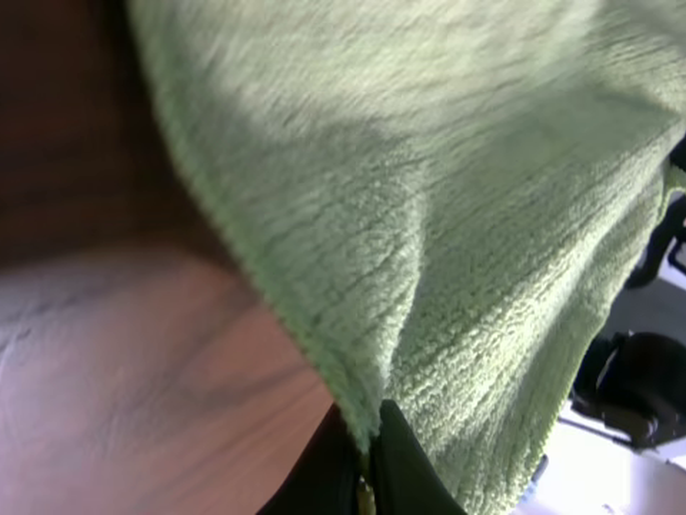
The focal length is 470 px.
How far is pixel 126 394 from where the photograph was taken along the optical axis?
0.105 meters

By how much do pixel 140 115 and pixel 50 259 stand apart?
0.090ft

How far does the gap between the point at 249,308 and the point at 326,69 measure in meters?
0.063

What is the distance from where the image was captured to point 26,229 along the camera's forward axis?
2.79 inches

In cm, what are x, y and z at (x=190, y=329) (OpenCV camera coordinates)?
(-3.6, 1.7, 11.1)

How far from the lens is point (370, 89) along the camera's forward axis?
112mm

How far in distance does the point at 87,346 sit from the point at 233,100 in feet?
0.179

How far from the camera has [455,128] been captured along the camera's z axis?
0.461 ft

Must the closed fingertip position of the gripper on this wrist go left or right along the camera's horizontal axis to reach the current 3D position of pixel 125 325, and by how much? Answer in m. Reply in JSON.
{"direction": "left", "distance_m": 0.046}

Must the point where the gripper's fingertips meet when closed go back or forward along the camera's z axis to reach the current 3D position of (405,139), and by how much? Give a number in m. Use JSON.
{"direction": "forward", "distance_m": 0.031}

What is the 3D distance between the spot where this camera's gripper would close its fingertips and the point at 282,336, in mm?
55

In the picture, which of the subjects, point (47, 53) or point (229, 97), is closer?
point (47, 53)

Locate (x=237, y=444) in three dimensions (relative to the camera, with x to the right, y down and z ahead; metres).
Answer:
(-0.036, 0.063, 0.158)

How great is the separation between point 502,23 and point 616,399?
34.6cm

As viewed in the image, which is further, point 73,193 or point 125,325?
point 125,325

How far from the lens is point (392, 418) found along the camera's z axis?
82 mm

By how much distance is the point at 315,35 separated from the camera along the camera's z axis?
9.4cm

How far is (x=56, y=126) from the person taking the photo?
0.220 feet

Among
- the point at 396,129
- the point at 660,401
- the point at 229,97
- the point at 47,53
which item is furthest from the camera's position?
the point at 660,401

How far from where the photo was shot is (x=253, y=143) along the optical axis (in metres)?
0.093

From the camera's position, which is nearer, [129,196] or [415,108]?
[129,196]

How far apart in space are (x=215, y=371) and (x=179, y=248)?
4.5 cm

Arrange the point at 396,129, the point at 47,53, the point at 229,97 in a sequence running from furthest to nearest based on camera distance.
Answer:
the point at 396,129
the point at 229,97
the point at 47,53

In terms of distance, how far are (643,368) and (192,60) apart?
41.6cm

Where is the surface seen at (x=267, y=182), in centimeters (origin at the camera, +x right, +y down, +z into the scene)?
(-1.6, -1.6, 9.8)

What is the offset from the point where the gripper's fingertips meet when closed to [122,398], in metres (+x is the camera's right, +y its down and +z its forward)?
(-0.052, -0.003, 0.009)

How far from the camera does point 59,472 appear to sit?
101 millimetres
